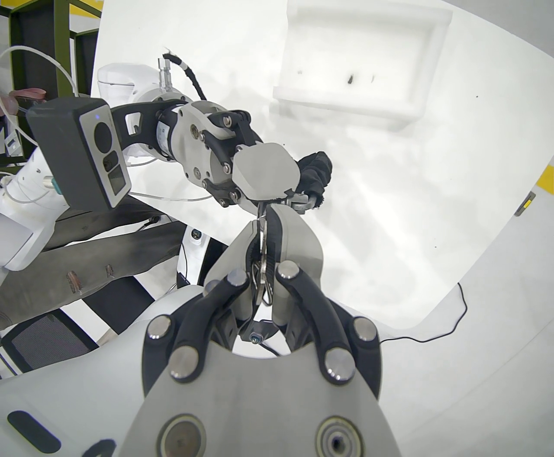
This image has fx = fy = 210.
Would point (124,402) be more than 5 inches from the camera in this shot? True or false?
True.

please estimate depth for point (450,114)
0.328 meters.

